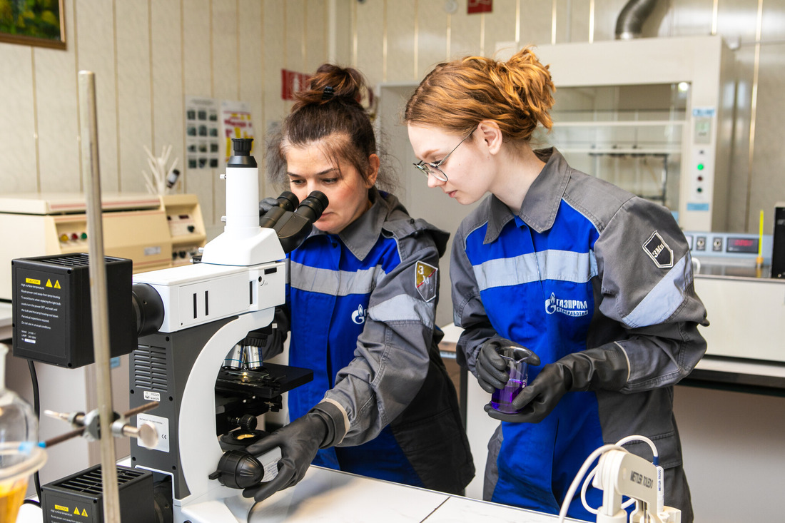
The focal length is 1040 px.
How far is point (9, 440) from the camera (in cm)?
112.5
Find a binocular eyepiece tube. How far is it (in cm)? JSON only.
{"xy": [293, 217], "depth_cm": 155.5}
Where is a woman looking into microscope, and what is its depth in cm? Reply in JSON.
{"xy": [360, 310], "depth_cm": 178.4}
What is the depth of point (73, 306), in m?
1.249
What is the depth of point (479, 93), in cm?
165.3
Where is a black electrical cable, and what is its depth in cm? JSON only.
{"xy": [38, 418], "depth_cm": 141.5}
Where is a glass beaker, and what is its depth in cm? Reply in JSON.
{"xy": [514, 379], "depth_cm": 159.9}
